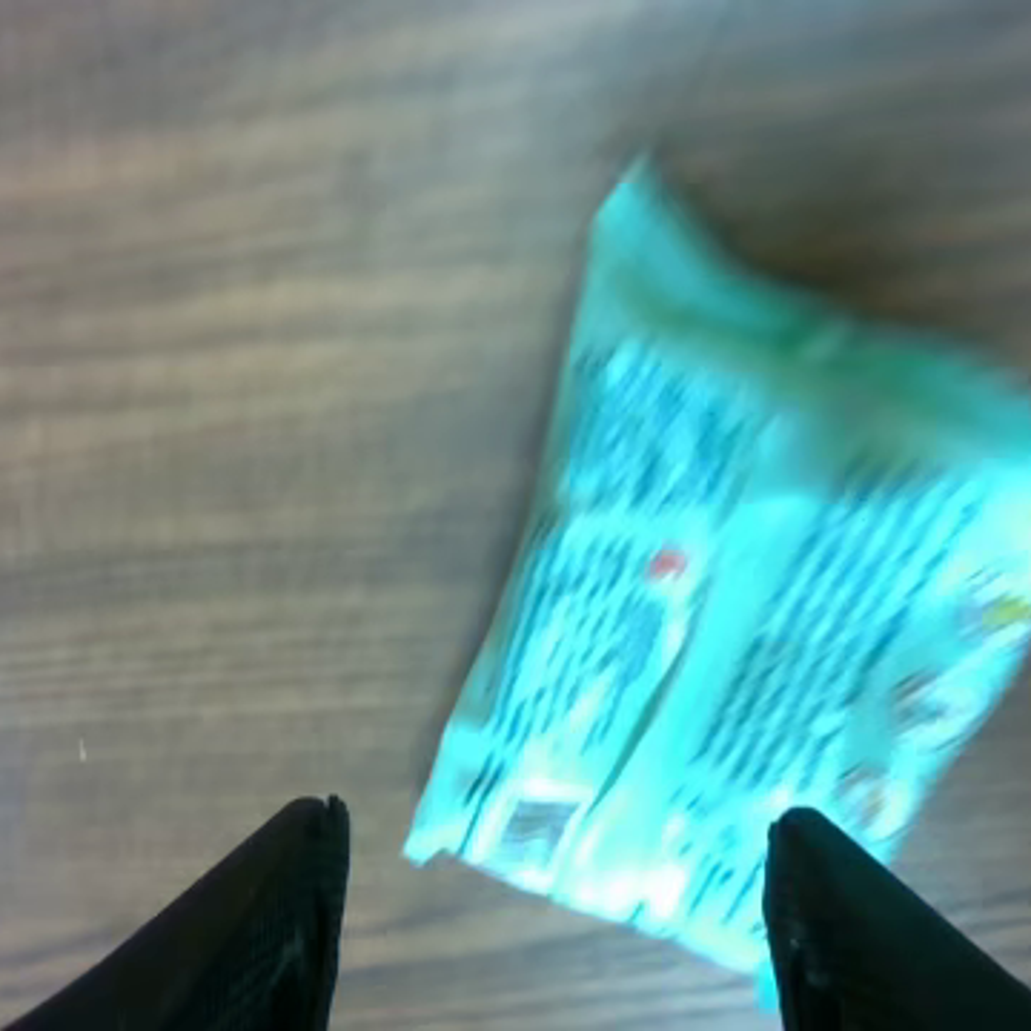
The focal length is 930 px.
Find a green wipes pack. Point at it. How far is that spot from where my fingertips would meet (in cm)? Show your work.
Where the fingertips would meet: pixel (559, 853), depth ≈ 9.5 cm
Green wipes pack: pixel (820, 511), depth ≈ 12.8 cm
Ahead = object depth − fingertip depth = 12.8 − 9.5 = 3.3 cm
Right of the fingertips ≈ 3.6 cm
Down from the fingertips ≈ -3.5 cm
Straight-line distance = √(ahead² + right² + down²) = √(3.3² + 3.6² + (-3.5)²) = 6.0 cm
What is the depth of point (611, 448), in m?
0.134
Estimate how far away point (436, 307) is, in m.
0.148
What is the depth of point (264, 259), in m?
0.150
